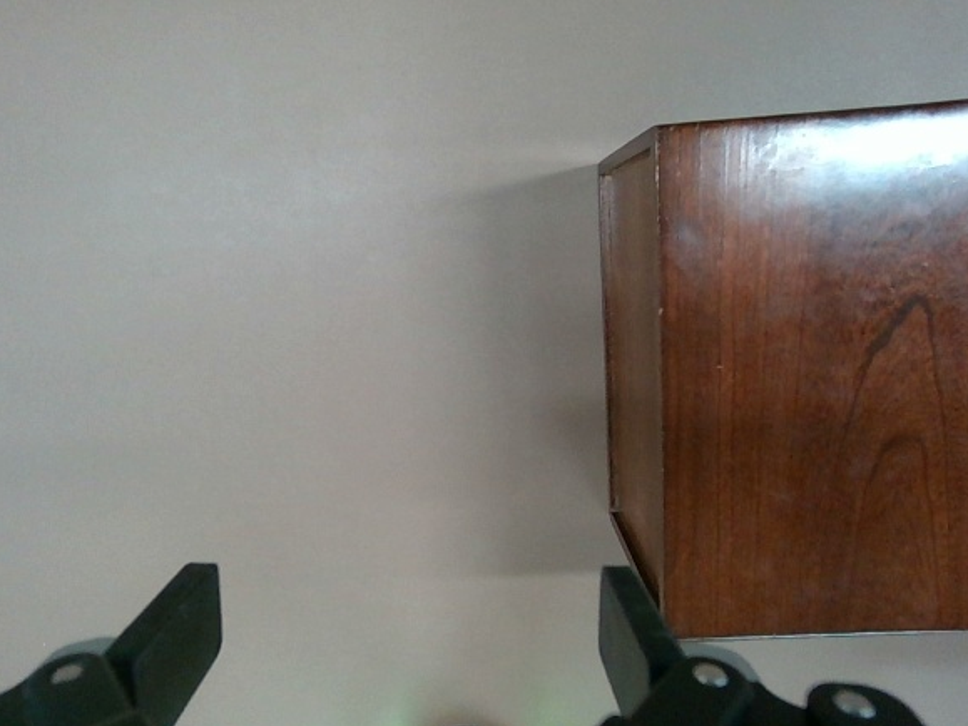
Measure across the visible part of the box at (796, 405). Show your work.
Physical span ≈ 33.6 cm
Opposite edges: (787, 116), (803, 631)
Span in the image = √((803 − 787)² + (631 − 116)²) = 515 px
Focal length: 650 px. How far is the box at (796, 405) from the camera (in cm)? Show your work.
Distance = focal length × physical span ÷ span in the image = 650 × 33.6 ÷ 515 = 42.4 cm
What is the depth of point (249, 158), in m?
0.61
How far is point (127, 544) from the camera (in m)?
0.69
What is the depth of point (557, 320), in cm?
62.2
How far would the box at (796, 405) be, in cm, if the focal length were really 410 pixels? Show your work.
Distance = focal length × physical span ÷ span in the image = 410 × 33.6 ÷ 515 = 26.7 cm
